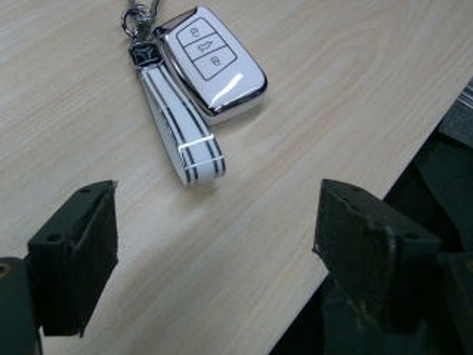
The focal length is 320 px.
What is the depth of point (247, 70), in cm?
15.8
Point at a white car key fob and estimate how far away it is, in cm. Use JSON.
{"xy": [216, 71], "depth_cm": 15.6}
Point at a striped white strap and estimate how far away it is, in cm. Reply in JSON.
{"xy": [191, 144], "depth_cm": 13.2}
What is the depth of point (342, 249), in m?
0.08
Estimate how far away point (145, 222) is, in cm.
13.7
